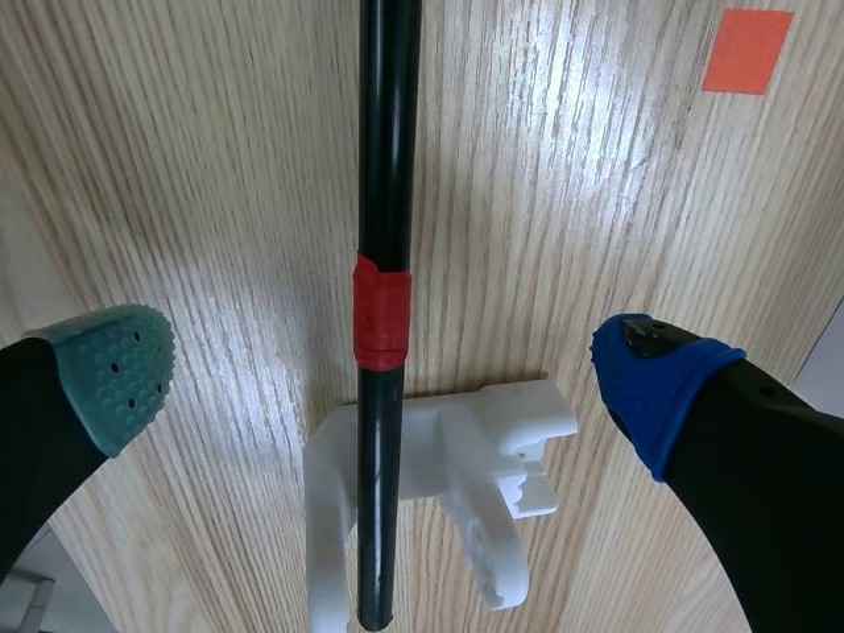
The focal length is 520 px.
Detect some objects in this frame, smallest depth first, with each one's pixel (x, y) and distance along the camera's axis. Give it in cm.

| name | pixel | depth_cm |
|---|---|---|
| black rod | [389, 29] | 8.7 |
| red square sticker | [747, 45] | 12.7 |
| white plastic bracket | [479, 452] | 15.5 |

